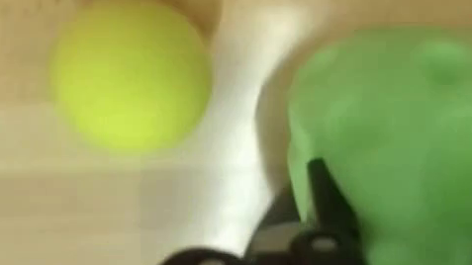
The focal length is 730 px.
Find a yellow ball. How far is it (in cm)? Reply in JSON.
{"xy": [129, 57], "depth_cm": 24.4}
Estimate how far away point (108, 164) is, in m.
0.35
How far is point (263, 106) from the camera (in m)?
0.32
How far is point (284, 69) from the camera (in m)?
0.30
